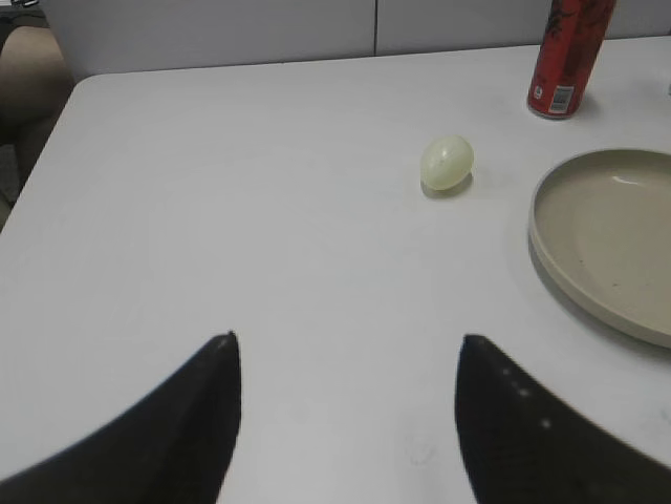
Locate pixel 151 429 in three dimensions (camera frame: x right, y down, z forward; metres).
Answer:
(-0.027, 0.029, 0.077)

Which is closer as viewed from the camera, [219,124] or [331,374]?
[331,374]

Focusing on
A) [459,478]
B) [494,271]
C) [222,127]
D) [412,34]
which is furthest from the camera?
[412,34]

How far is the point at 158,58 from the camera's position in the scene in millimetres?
649

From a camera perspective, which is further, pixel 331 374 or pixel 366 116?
pixel 366 116

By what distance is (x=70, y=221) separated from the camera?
1.539ft

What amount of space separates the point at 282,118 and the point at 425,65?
0.20 metres

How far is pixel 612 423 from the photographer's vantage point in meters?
0.32

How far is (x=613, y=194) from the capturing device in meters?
0.45

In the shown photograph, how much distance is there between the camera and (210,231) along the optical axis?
1.480 ft

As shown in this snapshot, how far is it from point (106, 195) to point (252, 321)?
0.699ft

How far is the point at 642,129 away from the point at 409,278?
0.32m

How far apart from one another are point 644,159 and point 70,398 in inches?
19.37

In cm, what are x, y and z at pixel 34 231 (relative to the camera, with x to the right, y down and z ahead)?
(-26.7, -0.3, 46.1)

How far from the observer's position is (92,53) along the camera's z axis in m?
0.64

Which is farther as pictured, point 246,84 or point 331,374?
point 246,84

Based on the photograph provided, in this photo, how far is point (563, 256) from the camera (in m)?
0.40

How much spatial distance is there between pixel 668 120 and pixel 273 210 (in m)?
0.42

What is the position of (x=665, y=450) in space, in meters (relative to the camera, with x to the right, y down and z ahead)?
(0.197, 0.129, 0.310)

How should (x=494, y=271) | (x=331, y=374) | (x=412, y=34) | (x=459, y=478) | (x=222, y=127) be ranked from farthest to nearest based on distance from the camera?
(x=412, y=34) > (x=222, y=127) > (x=494, y=271) > (x=331, y=374) > (x=459, y=478)

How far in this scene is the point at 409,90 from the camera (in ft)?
1.97

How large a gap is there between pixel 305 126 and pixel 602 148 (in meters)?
0.30

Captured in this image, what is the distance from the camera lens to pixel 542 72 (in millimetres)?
527
